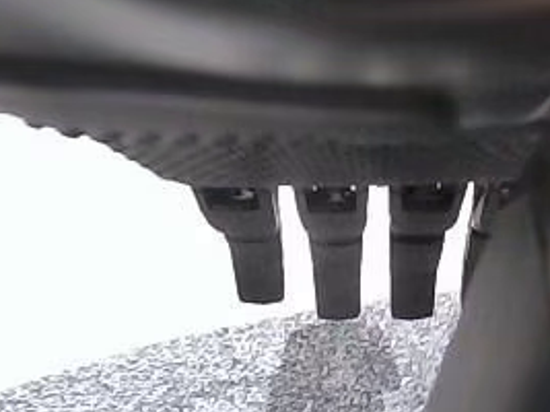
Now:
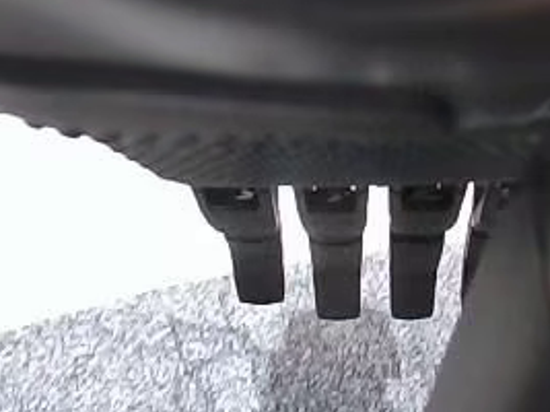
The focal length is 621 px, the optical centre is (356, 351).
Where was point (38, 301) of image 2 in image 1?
[35, 356]
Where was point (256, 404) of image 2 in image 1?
out of view
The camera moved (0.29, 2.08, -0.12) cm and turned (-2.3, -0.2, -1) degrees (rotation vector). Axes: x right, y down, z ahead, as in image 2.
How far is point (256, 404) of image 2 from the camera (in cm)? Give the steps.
In image 1: out of view, so can't triangulate
Depth by eye ≈ 48.1 cm
